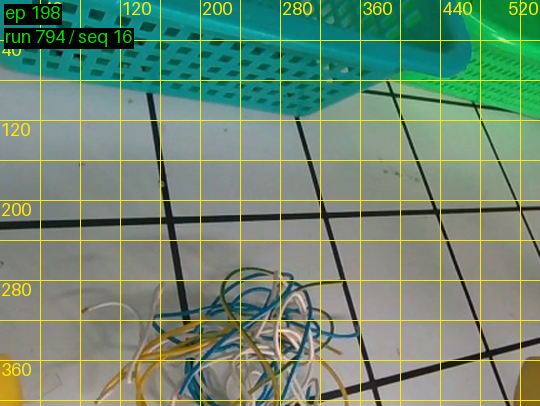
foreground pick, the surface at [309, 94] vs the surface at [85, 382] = the surface at [85, 382]
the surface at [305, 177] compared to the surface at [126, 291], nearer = the surface at [126, 291]
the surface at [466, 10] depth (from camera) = 30 cm
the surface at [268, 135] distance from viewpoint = 31 cm
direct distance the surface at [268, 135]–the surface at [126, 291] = 13 cm
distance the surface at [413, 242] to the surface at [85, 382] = 22 cm
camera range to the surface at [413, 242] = 34 cm
